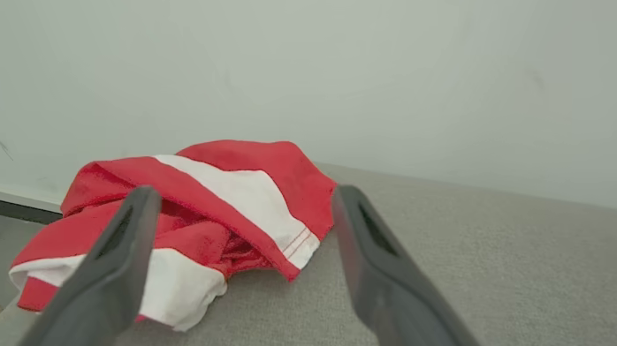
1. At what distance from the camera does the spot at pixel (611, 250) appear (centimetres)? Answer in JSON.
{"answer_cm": 39.6}
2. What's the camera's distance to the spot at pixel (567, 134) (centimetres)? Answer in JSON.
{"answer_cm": 65.6}
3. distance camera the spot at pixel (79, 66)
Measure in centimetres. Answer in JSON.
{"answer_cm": 67.0}
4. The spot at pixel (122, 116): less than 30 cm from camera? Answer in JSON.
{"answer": false}
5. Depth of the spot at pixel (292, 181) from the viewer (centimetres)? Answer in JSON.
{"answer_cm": 33.6}
